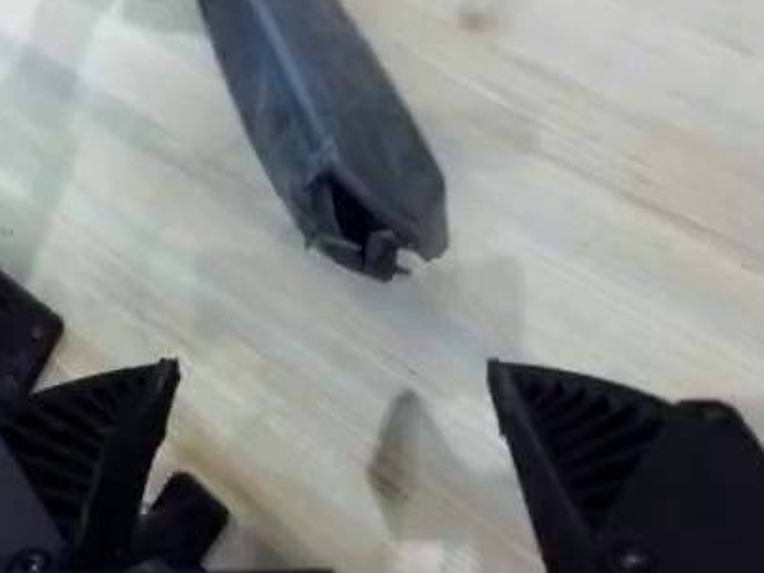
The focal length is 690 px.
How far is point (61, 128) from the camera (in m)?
0.493
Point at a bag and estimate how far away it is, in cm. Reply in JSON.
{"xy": [327, 116], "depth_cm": 33.1}
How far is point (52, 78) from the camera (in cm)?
49.9
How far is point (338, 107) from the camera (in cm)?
33.6
